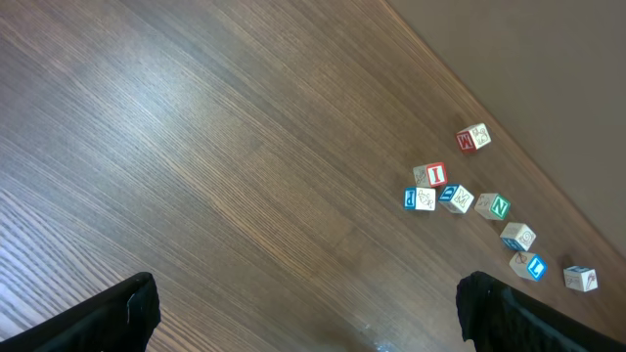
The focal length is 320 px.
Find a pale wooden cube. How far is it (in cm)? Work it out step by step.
Position in the image: (581, 279)
Edges: (580, 266), (580, 290)
Apparent size = 290 - 266 = 24 px
Physical size ~ 3.8 cm
Depth = focal length * physical size / apparent size = 320 * 3.8 / 24 = 50.7 cm
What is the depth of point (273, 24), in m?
0.425
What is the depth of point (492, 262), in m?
0.489
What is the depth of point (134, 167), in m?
0.366
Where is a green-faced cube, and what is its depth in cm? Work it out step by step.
Position in the image: (492, 206)
Edges: (486, 218), (498, 194)
Apparent size = sqrt((498 - 486)**2 + (218 - 194)**2) = 27 px
Physical size ~ 4.0 cm
Depth = focal length * physical size / apparent size = 320 * 4.0 / 27 = 47.4 cm
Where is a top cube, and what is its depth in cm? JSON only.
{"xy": [472, 137], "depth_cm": 45.9}
